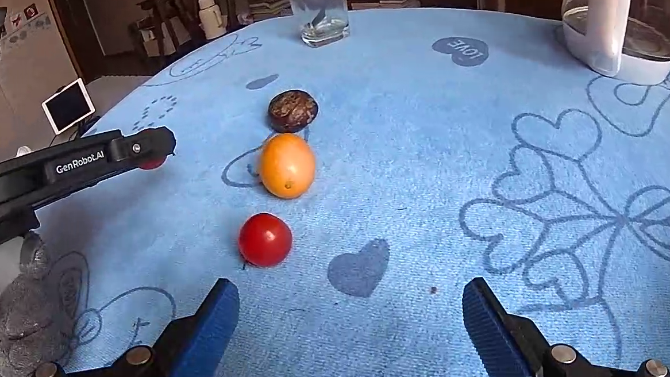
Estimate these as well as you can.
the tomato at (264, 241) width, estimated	0.028 m
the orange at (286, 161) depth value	0.209 m
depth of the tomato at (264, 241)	0.178 m
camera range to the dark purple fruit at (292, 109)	0.268 m
